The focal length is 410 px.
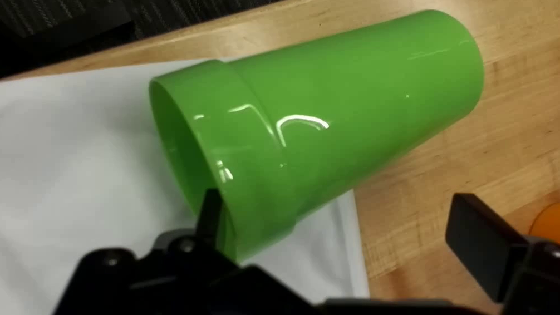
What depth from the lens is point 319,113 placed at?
0.547 feet

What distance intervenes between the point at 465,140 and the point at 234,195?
0.200m

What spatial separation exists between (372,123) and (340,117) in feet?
0.053

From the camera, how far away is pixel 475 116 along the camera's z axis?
0.942ft

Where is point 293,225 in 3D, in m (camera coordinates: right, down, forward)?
(0.006, 0.028, 0.171)

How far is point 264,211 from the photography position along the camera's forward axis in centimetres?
15.6

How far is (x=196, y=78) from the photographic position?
0.160m

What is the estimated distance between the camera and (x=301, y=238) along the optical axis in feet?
0.797

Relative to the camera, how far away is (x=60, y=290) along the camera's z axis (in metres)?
0.208

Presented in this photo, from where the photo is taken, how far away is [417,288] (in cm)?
27.6

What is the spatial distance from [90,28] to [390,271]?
109.1 cm

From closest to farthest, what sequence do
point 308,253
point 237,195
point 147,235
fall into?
point 237,195 < point 147,235 < point 308,253

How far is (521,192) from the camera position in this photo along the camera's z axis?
301 mm

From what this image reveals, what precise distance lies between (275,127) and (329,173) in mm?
33

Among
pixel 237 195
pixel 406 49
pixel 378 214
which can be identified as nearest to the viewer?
pixel 237 195

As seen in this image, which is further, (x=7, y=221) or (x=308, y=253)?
(x=308, y=253)

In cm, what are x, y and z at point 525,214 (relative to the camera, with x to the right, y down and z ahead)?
(17.8, 4.2, 30.3)

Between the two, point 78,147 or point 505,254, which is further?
point 78,147

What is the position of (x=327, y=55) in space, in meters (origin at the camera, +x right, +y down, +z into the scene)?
(0.020, -0.044, 0.180)

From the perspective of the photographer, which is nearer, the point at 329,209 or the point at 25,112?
the point at 25,112

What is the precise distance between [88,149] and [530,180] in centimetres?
29.7

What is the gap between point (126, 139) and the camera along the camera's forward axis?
214mm

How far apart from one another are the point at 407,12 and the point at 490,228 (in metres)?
0.182
